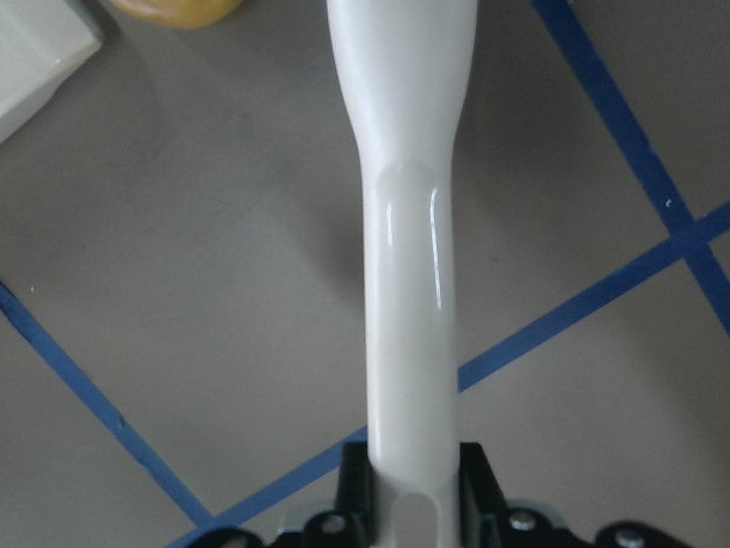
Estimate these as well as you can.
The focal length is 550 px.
From where this photo was taken, how far away is the spot at (425, 199) in millimetres? Just the number. 141
If I'm looking through this camera, how far away is the spot at (447, 358) in millimetres? Just the number. 141
Tell me if the spot at (278, 233) is nearer to the camera than 300 millimeters. yes
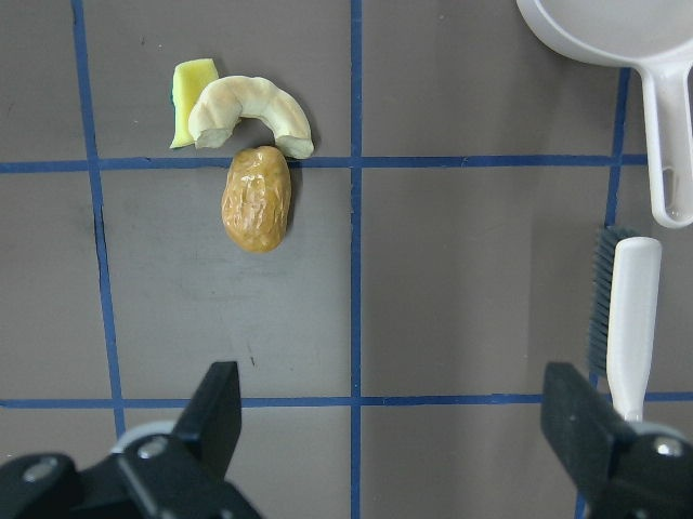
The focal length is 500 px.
From where this photo was taken, how far away is the spot at (79, 51) in millimetres? Just the number. 449
If I'm looking through this camera, how far away is the spot at (374, 173) in millimetres? Just the number. 464
Tell me if the spot at (104, 34) is nearer to the camera than 200 millimeters. no
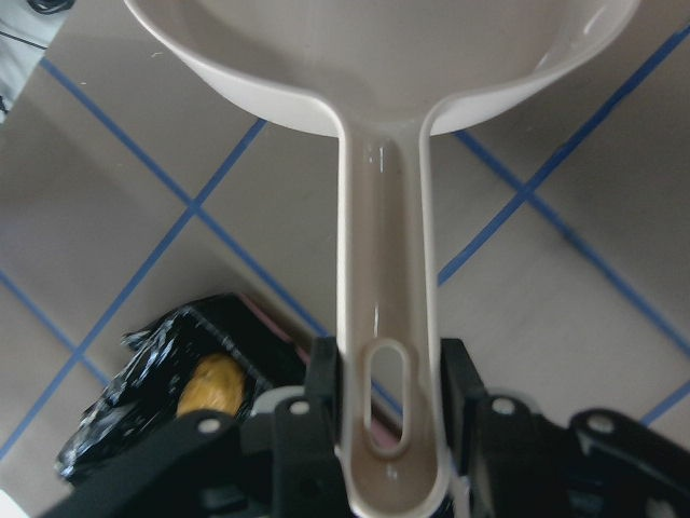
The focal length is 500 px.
From where this photo was taken, how far away is the spot at (326, 164) in millimetres? Just the number. 509
If I'm looking through this camera, how far away is the spot at (543, 138) in millimetres? Just the number. 466
Tell me if the spot at (212, 57) is nearer to the camera than 400 millimeters. yes
